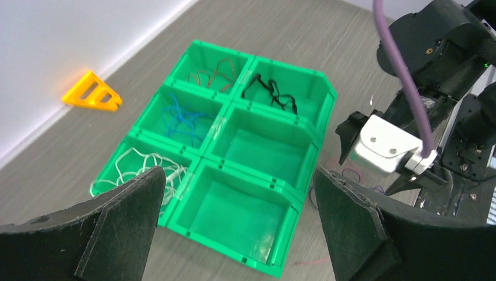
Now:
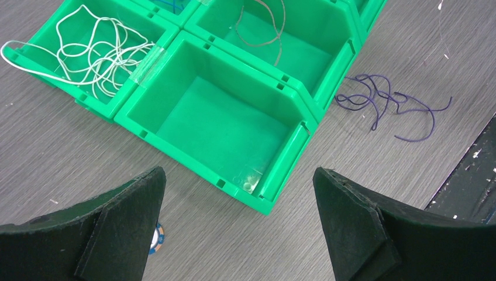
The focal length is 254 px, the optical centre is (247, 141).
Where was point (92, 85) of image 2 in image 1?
hidden
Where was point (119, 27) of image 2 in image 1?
[156, 157]
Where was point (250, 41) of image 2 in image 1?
[245, 149]
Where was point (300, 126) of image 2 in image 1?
[290, 208]
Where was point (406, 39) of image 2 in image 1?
hidden
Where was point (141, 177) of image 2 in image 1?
on the gripper
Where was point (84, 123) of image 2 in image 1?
hidden
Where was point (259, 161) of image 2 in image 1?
[267, 237]
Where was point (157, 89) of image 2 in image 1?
[190, 200]
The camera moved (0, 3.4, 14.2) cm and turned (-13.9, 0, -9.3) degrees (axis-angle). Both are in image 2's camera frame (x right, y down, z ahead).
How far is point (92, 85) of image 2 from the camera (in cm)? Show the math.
Same point in image 1: hidden, so can't triangulate
Depth ≈ 33.1 cm
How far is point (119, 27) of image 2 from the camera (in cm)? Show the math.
Same point in image 1: (156, 157)
Lens distortion: small
Corrected for the turn = (156, 157) rotated by (13.9, 0, 9.3) degrees = (158, 80)
Shift in y = 80 - 27 = 53 px
Pixels from centre = 80 - 141 = -61 px
Depth = (focal length × move down - pixels from centre × move ahead) / shift = (254 × 3.4 - (-61) × 14.2) / 53 = (863.6 - (-866.2)) / 53 = 1729.8 / 53 = 32.6 cm
